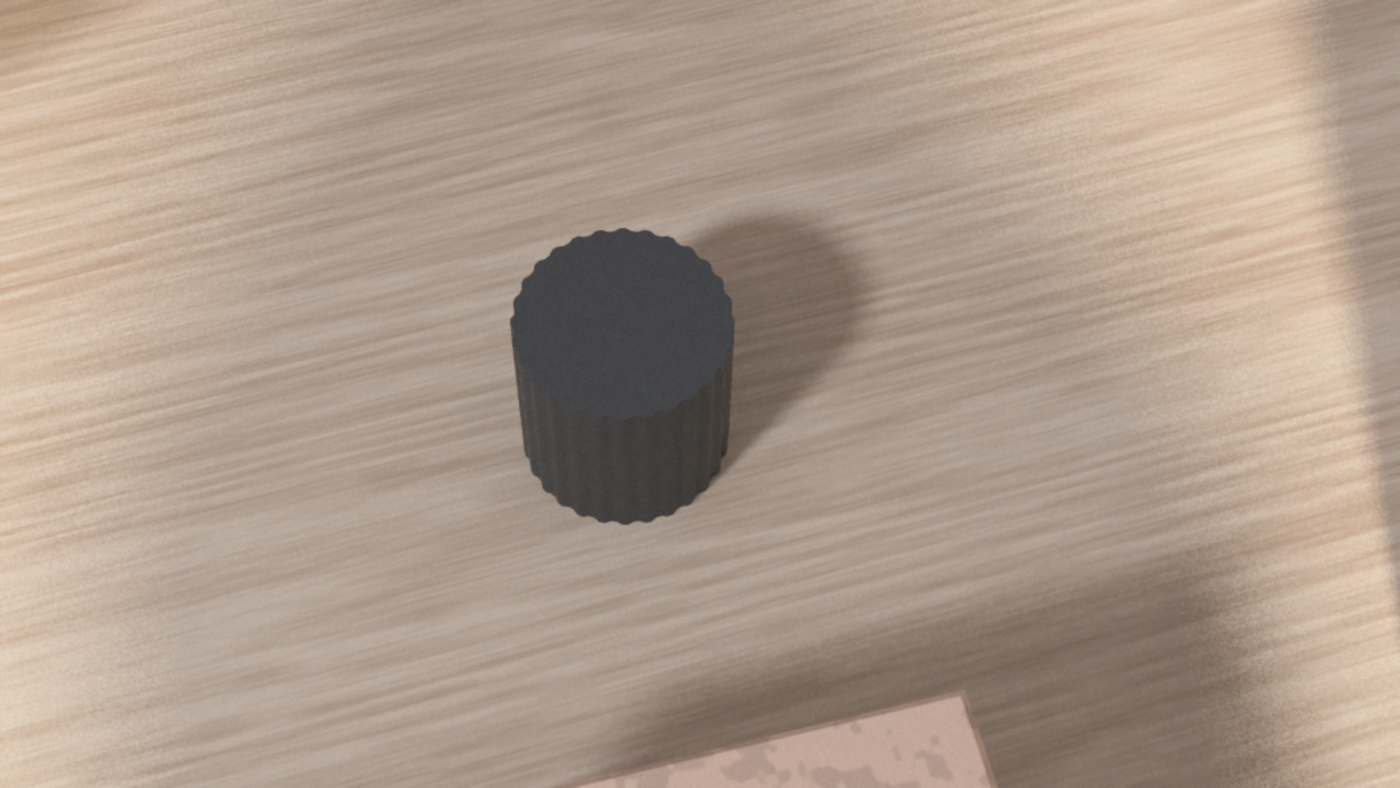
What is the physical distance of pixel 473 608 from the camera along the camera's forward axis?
0.278 meters

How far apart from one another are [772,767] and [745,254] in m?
0.111

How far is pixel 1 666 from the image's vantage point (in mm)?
273

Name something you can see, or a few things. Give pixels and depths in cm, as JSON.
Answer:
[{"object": "cap", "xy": [623, 374], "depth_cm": 26.2}]

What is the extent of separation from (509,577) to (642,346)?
0.037m

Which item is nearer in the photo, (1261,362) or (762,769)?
(762,769)

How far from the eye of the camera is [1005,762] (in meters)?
0.269

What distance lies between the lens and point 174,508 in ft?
0.931

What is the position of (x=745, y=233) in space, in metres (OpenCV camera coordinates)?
(0.006, -0.022, 0.306)

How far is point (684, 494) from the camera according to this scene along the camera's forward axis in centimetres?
28.2

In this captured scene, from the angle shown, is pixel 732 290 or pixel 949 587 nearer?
pixel 949 587

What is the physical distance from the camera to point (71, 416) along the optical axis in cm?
29.0

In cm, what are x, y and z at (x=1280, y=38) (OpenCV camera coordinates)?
(8.4, -5.2, 32.4)

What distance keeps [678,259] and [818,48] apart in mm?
64

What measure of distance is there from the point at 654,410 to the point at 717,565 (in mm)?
30

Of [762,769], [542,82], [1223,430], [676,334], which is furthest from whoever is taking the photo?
[542,82]

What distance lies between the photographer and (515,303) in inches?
10.51

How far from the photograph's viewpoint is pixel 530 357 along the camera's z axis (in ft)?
0.864
